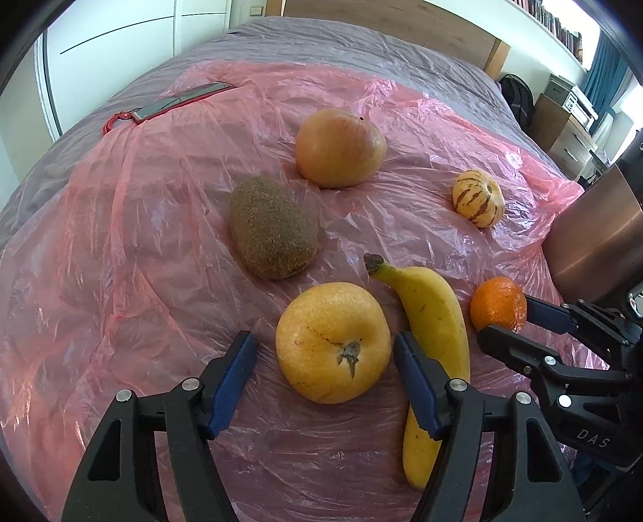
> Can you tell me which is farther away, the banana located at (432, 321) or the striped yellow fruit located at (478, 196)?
the striped yellow fruit
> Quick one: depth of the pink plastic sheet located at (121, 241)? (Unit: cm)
11.7 cm
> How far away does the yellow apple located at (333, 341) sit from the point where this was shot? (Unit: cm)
9.0 cm
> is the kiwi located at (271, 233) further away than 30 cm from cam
no
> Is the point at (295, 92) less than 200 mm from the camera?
no
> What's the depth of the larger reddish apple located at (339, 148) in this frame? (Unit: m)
0.156 m
